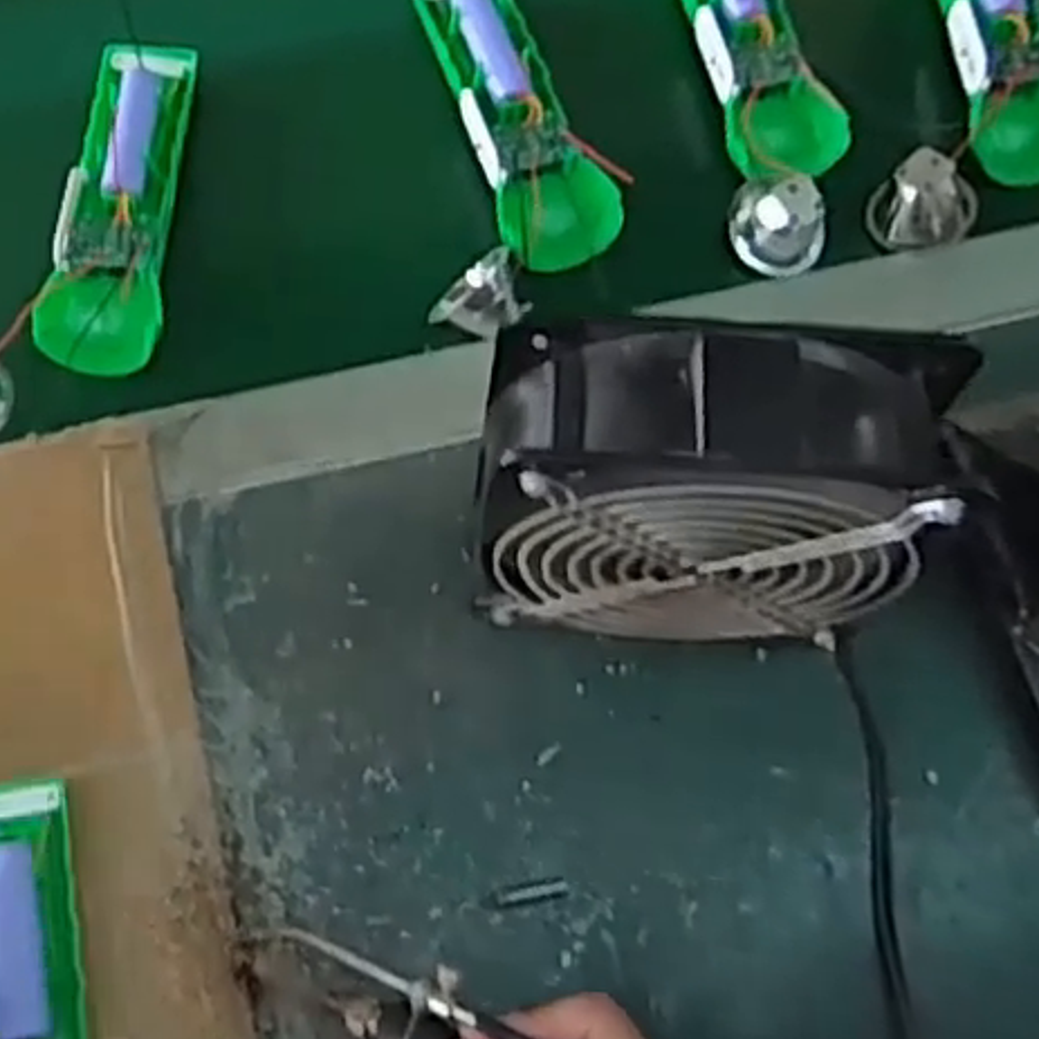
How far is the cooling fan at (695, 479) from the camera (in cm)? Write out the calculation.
Edge pixels: (478, 473), (960, 498)
True size ≈ 16.7 cm
Size in the image = sqrt((960 - 478)^2 + (498 - 473)^2) = 483 px
Focal length ≈ 1340 px
Depth = focal length * true size / size in the image = 1340 * 16.7 / 483 = 46.3 cm
